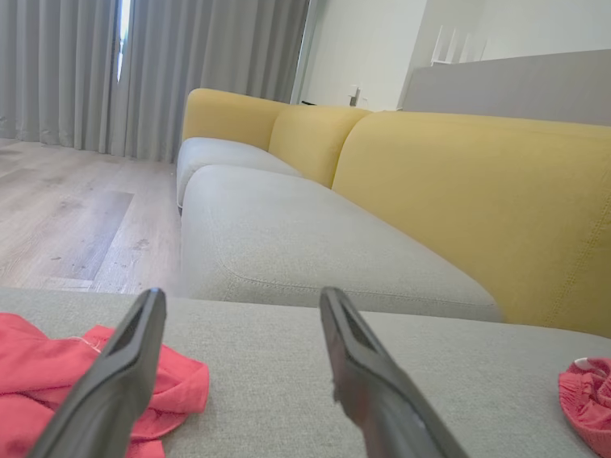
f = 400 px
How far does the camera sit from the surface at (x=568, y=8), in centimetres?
About 155.9 cm.
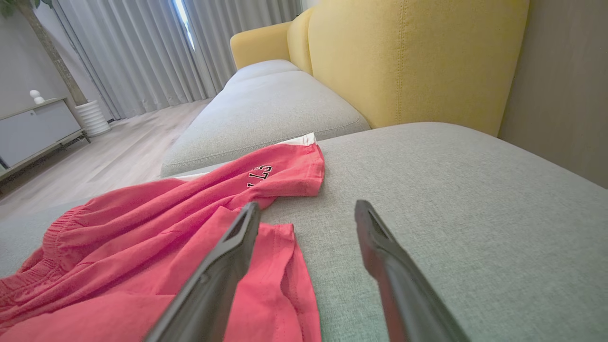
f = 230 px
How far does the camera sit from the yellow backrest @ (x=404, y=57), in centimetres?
About 47.8 cm.
